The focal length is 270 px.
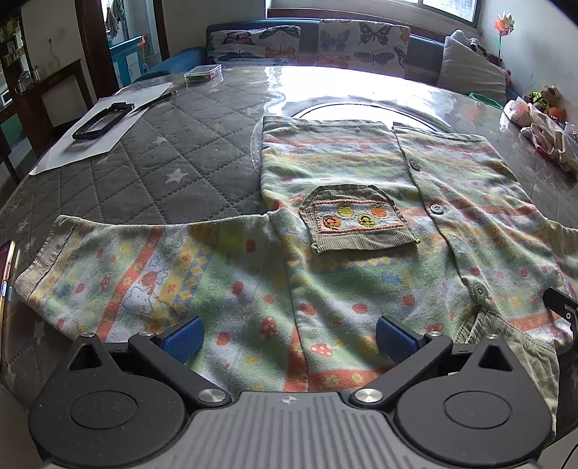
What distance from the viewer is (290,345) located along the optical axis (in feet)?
0.46

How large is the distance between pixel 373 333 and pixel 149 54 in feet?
13.09

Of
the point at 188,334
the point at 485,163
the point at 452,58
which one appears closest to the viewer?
the point at 188,334

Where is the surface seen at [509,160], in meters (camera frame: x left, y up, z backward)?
(-0.348, 0.151, -0.302)

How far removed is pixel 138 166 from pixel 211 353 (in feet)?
0.78

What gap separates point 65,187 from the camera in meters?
0.25

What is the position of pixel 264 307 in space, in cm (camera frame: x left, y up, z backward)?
(1.5, -3.1, -15.4)

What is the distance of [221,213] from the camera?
0.700ft

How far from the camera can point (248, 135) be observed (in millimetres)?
290

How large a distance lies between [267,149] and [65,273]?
8.91 inches

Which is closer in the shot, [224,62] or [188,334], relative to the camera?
[188,334]

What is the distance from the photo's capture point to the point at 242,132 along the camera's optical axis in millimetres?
295

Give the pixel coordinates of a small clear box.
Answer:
(202, 72)

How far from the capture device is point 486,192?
0.24 m

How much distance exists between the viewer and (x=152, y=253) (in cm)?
18.2

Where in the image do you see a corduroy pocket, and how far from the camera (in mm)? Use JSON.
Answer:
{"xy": [356, 222], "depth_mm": 198}

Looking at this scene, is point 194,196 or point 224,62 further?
point 224,62

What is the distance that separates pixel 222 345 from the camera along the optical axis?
141 millimetres

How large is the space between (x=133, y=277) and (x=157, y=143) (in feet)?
0.68
